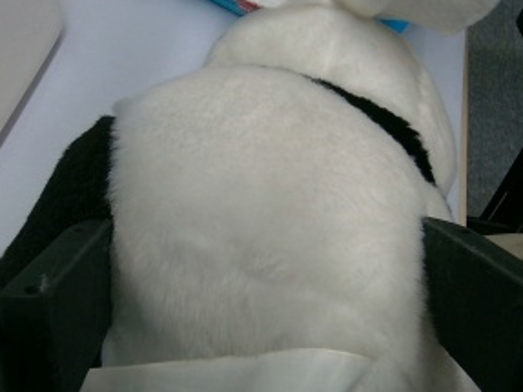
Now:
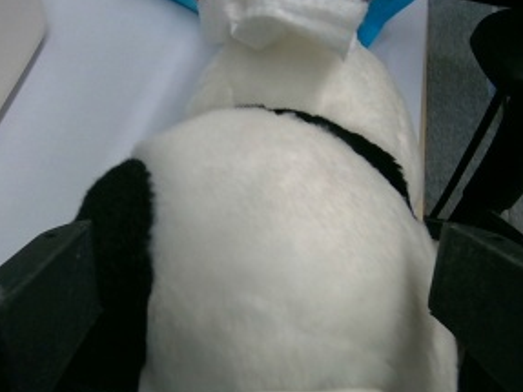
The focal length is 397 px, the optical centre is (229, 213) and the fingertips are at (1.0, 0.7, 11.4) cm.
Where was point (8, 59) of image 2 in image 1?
[22, 56]
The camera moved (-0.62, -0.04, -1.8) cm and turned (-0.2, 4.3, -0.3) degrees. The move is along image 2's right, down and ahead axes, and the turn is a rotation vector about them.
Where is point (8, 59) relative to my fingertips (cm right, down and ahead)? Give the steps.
Same point in image 1: (22, 56)
Lens distortion: small
With the camera's turn undone = (22, 56) rotated by (0.2, -4.3, 0.3) degrees = (-17, 46)
Shift in x = -17 − 8 = -25 px
Pixels from centre = -17 − 229 = -246 px
Depth = (focal length × move right − pixels from centre × move ahead) / shift = (397 × (-0.62) − (-246) × (-1.8)) / (-25) = (-246.14 − 442.8) / (-25) = -688.94 / (-25) = 27.6 cm
Right of the camera ≈ -15.6 cm
Down from the camera ≈ -10.9 cm
Offset = (right, down, depth) − fingertips = (-15.6, -10.9, 27.6) − (1.0, 0.7, 11.4) = (-16.6, -11.6, 16.2) cm
Between the fingers? no
